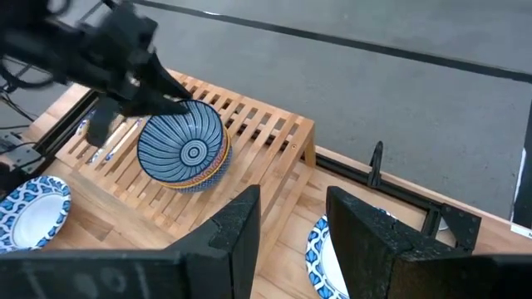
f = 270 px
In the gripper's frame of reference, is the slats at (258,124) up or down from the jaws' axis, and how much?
It's 66 mm down.

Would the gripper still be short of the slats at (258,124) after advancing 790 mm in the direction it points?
no

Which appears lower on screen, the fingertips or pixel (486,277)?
In the shot, pixel (486,277) appears lower than the fingertips.

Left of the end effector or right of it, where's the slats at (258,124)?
I'd say left.

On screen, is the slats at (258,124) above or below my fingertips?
The slats at (258,124) appears above the fingertips in the image.

